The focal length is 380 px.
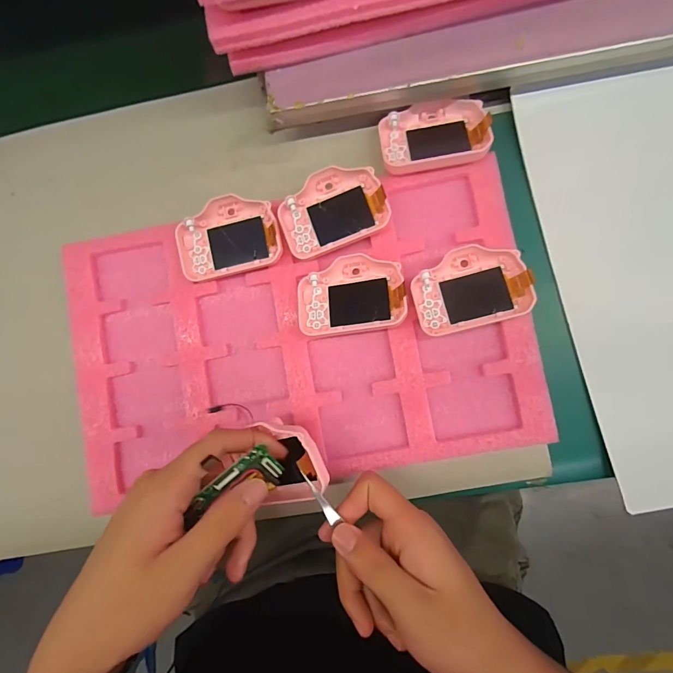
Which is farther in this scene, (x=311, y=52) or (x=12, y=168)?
(x=12, y=168)

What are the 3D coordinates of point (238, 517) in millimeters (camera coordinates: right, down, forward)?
(-59, 108, 225)

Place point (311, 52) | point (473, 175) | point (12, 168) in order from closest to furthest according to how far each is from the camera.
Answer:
point (311, 52) → point (473, 175) → point (12, 168)

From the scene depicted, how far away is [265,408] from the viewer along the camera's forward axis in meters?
0.307

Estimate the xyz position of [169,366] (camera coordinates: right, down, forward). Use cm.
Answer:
(-14.0, 2.5, 31.6)

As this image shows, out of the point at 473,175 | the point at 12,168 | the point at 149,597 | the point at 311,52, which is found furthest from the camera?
the point at 12,168

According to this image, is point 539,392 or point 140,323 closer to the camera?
point 539,392

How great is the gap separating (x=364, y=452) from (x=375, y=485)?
0.146 feet

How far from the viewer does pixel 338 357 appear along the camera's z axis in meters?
0.311

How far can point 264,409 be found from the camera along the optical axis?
0.306m

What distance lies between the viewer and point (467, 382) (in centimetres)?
29.8

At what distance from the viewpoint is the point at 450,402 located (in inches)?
11.74

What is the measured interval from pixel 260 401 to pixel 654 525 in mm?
1149

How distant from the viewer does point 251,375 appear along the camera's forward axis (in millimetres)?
312

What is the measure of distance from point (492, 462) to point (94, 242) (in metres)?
0.380

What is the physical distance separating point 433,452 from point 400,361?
74 millimetres

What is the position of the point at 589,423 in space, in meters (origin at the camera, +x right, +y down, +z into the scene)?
(0.197, 0.068, 0.293)

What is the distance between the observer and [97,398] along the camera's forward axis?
12.28 inches

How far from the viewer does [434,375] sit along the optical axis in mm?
294

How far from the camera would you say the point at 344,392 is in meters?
0.304

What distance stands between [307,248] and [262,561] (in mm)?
371

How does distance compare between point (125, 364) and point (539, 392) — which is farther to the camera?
point (125, 364)

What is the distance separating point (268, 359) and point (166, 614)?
17.3 centimetres
